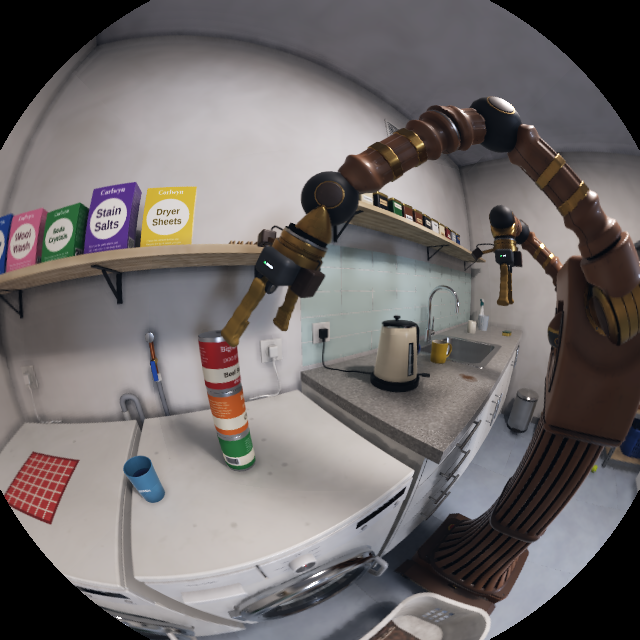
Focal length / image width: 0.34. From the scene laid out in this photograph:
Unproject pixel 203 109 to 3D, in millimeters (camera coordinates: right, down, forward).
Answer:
(-454, -821, 474)

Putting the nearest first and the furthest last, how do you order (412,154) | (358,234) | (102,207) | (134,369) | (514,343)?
(412,154) → (102,207) → (134,369) → (358,234) → (514,343)

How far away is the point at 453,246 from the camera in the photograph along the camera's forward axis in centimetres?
120.0

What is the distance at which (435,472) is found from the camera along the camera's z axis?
48.8 centimetres

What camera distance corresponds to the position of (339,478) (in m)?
0.381

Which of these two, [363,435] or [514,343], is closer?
[363,435]

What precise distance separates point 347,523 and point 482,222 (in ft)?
8.357

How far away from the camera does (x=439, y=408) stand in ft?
1.728

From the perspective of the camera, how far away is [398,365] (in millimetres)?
657

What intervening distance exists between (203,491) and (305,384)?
0.574 meters

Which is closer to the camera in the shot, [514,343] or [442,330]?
[514,343]

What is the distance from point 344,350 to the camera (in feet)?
3.225

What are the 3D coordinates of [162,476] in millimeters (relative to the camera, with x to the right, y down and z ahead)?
(-357, 355, 311)

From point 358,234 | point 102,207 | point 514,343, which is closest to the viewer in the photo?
point 102,207

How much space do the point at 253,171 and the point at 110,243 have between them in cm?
55.0

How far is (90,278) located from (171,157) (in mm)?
481

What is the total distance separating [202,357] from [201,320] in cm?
34.1

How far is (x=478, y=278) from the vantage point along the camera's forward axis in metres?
1.817

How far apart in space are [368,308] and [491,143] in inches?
35.21

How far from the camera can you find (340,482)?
0.369 metres

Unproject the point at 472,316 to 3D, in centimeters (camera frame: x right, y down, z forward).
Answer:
(161.6, -3.7, 192.2)

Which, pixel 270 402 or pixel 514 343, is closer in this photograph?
pixel 270 402

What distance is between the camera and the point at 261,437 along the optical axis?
523 mm
